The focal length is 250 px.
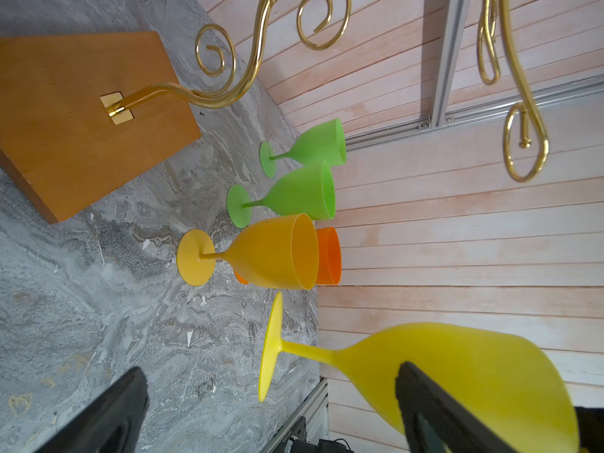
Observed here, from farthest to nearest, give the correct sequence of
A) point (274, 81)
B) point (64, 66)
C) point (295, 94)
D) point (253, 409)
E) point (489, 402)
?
point (295, 94)
point (274, 81)
point (253, 409)
point (64, 66)
point (489, 402)

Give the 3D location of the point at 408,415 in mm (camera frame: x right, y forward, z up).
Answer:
(35, 90, -60)

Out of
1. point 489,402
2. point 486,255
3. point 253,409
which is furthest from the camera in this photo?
point 486,255

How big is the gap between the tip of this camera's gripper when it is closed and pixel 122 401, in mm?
49

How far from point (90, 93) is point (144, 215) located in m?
0.117

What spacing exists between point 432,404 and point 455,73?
75.6 cm

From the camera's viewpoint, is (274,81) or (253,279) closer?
(253,279)

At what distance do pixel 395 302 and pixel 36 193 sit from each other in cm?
82.4

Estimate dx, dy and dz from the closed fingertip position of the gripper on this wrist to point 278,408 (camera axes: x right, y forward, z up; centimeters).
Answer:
(-3.9, 42.2, -30.0)

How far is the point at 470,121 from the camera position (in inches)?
30.58

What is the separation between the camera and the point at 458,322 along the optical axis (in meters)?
0.742

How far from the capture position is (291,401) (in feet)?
1.881

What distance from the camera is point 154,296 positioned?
0.890ft

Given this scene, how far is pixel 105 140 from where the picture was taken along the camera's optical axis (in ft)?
0.716

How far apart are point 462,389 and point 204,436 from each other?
0.329 meters

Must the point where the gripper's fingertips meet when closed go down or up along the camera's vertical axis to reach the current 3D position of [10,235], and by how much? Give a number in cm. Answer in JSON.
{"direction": "up", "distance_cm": 4.6}

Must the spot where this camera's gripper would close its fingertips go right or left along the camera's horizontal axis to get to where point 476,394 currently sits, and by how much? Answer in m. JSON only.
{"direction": "right", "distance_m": 0.113}

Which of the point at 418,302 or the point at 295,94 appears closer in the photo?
the point at 295,94

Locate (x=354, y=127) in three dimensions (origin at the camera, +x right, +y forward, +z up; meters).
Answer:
(0.154, 0.816, 0.286)

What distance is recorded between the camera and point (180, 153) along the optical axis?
32.7 cm

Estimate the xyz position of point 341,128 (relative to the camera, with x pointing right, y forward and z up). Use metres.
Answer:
(0.074, 0.520, 0.182)

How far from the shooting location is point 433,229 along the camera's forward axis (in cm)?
78.9

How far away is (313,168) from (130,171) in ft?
0.748

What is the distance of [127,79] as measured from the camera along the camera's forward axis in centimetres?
24.3

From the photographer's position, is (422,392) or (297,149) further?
(297,149)

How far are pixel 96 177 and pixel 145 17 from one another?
217 mm

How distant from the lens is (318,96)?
0.668 metres
